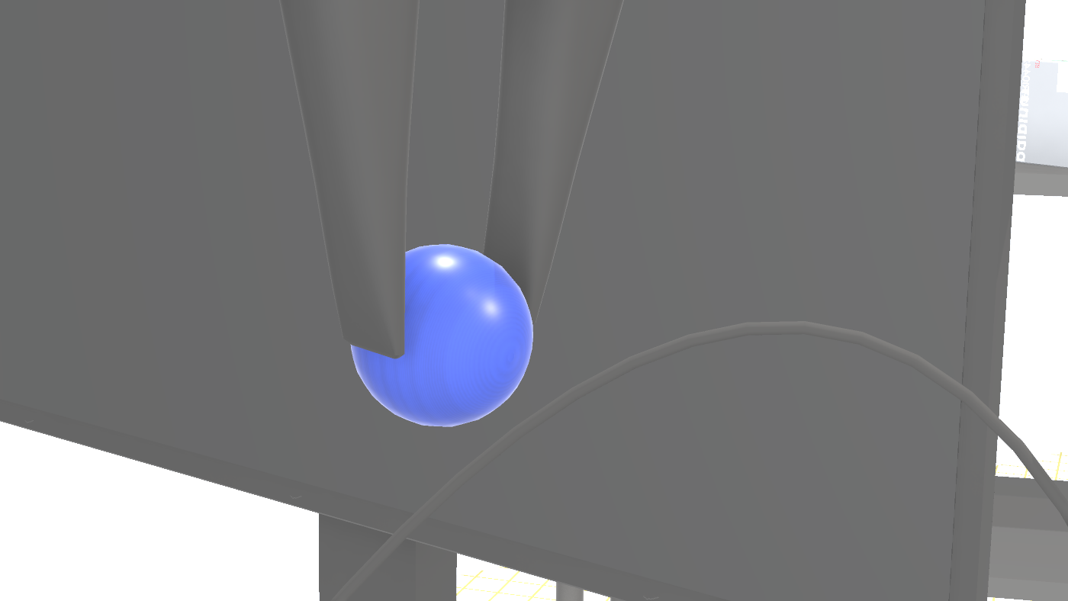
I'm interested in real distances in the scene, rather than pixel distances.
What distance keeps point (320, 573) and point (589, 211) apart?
224mm

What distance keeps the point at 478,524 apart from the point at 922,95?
24.8 centimetres

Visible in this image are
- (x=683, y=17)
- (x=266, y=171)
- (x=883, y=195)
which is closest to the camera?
(x=883, y=195)

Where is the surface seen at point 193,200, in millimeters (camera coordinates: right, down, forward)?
(-143, -42, 792)

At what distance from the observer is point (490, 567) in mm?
3035

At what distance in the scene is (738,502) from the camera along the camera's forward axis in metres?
0.638

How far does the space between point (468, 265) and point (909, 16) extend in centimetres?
22.8

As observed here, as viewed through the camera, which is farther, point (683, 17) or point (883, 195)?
point (683, 17)

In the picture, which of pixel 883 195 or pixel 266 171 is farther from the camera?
pixel 266 171

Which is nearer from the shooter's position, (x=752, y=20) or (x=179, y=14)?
(x=752, y=20)

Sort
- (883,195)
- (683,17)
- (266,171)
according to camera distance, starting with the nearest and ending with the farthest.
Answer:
(883,195), (683,17), (266,171)

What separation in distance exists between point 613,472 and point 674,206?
0.101 metres

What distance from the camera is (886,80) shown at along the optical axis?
579 millimetres

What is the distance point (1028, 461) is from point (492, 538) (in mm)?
266

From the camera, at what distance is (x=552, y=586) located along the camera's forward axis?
116.39 inches

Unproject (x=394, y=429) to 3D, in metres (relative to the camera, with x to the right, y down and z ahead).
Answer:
(-0.054, 0.051, 0.736)

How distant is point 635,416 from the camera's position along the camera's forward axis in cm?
66.0

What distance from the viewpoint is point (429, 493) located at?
28.70 inches

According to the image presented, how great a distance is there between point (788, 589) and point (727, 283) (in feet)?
0.343

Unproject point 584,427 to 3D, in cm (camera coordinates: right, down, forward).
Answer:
(1.8, 4.6, 67.5)

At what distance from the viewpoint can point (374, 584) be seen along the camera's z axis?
2.528 feet

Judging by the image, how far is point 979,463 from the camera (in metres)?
0.579

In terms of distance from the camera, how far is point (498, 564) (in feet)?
2.336
